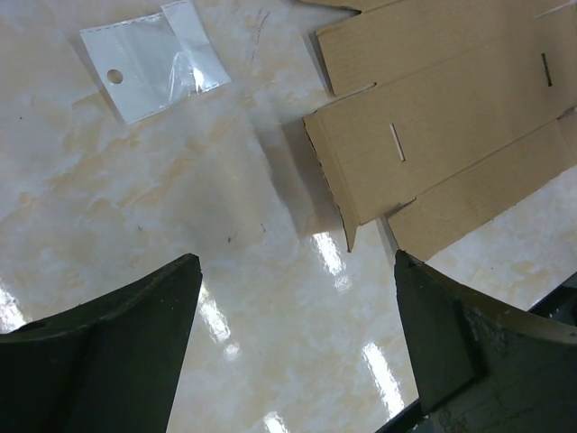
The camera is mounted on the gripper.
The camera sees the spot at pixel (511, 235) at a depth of 13 inches.
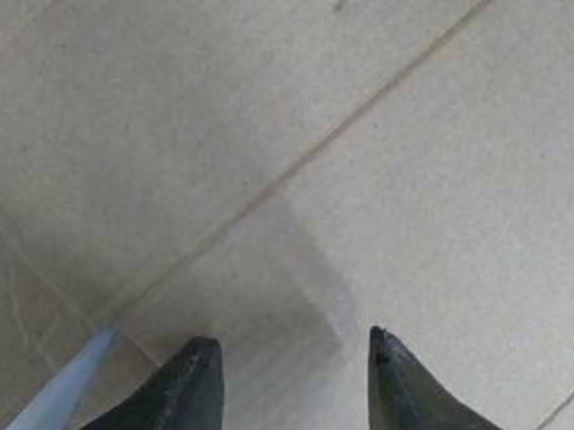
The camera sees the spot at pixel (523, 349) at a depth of 7 inches.
